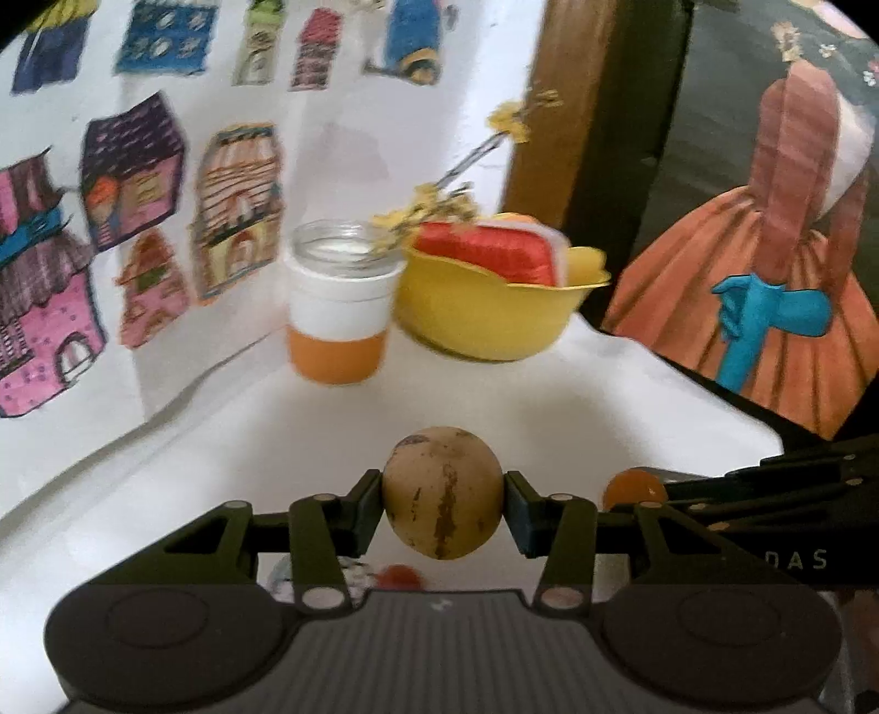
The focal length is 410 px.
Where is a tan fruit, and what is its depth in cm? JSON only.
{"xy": [443, 490], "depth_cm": 13.3}
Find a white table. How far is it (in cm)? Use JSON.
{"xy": [550, 396], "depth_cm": 34.1}
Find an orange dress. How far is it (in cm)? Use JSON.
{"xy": [769, 264], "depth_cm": 48.9}
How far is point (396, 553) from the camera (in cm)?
20.1
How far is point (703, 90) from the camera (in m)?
0.407
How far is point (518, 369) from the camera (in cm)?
36.6
